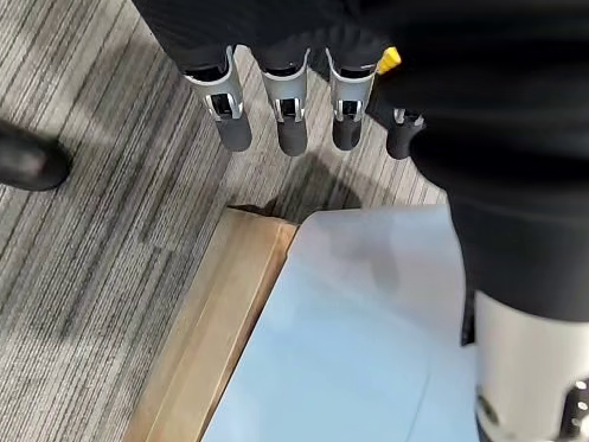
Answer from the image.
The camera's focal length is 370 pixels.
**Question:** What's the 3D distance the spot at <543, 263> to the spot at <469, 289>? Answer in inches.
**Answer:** 0.8 in

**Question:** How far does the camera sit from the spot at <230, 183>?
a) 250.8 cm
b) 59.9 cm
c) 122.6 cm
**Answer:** b) 59.9 cm

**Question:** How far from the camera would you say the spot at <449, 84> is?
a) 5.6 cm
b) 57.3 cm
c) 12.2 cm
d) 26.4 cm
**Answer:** a) 5.6 cm

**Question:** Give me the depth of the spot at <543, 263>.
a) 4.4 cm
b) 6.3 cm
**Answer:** b) 6.3 cm

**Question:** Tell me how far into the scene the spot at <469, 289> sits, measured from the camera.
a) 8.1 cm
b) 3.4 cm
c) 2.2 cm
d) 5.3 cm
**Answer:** a) 8.1 cm

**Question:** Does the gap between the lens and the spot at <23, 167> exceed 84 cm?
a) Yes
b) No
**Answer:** b) No

